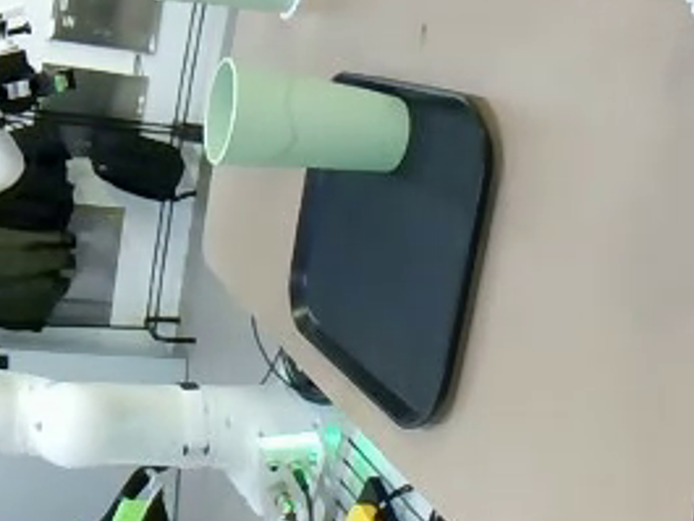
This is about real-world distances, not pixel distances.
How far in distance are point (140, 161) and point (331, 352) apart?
361.0 centimetres

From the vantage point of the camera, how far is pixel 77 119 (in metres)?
4.273

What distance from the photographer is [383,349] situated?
80.9 centimetres

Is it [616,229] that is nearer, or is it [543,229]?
[616,229]

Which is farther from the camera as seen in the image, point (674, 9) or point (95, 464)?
point (95, 464)

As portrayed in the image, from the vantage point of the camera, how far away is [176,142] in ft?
14.903

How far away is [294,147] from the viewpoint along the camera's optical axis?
2.483 feet

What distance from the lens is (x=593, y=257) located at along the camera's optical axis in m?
0.566

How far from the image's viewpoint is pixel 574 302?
577 mm

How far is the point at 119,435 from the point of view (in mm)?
1140

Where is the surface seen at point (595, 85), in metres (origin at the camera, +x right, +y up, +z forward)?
(0.155, 0.110, 0.574)

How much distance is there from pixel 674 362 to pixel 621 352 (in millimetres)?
45

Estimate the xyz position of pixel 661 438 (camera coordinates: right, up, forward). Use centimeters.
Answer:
(17.1, -9.9, 49.6)

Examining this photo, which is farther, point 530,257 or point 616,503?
point 530,257

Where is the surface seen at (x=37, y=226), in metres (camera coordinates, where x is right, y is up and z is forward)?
(-1.424, 0.153, 4.226)

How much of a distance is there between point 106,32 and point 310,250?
373.6 centimetres

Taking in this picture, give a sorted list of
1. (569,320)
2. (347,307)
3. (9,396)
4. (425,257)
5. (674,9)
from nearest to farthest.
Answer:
(674,9) → (569,320) → (425,257) → (347,307) → (9,396)

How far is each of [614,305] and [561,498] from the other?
0.130 m

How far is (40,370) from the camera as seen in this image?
4.329 m

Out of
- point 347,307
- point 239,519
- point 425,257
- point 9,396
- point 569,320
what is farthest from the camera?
point 239,519

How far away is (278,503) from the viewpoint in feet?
4.091

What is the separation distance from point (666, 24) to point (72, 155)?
4025mm

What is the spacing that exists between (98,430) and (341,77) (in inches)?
20.76
